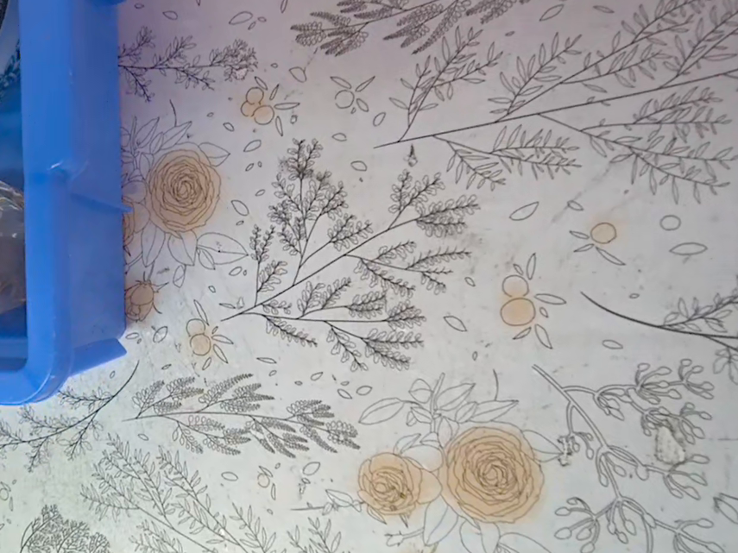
From the viewpoint of this photo, the point at x=343, y=512 is 27cm away.
Between the point at x=625, y=499 and the point at x=47, y=304, the nearer to the camera turns out to be the point at x=47, y=304.
Along the camera's viewing axis, the point at x=533, y=96 is 28cm out.
From the look of it, the point at x=429, y=44 is 28cm from the camera.
Measured from the camera, the point at x=81, y=246 is 21cm away.
From the lens, the point at x=181, y=430 is about 27cm away.
From the point at x=81, y=246 to the point at x=429, y=44 it is 17cm.
